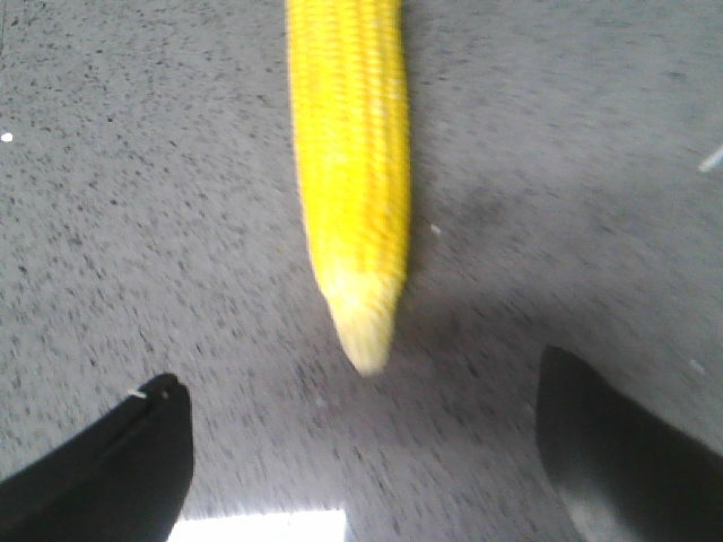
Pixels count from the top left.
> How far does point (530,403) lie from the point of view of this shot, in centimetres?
Approx. 23.7 cm.
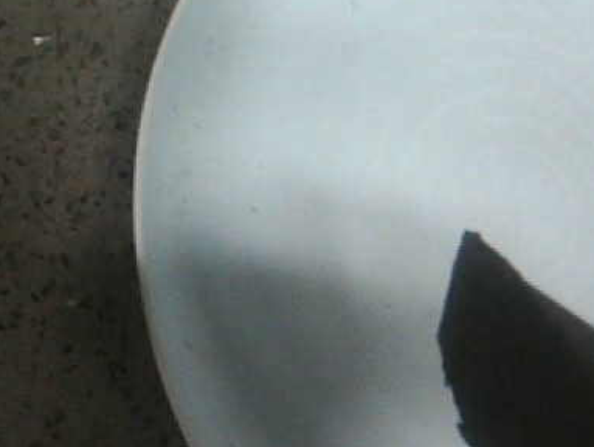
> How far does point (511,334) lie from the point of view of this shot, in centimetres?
Approx. 9.9 cm.
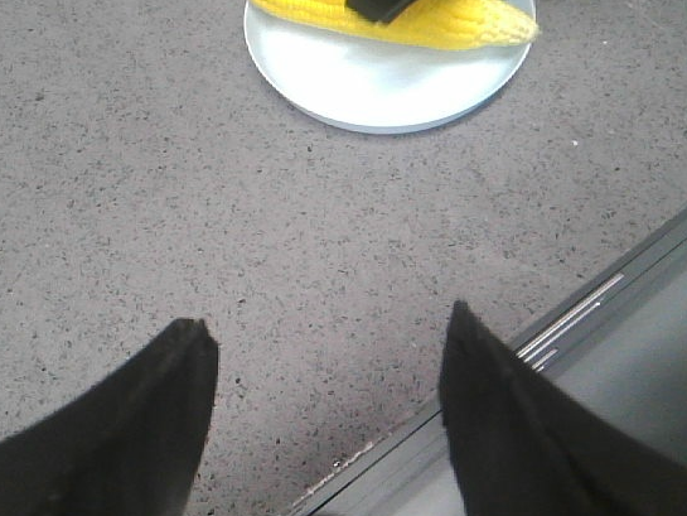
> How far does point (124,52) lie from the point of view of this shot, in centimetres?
Approx. 40.9 cm.
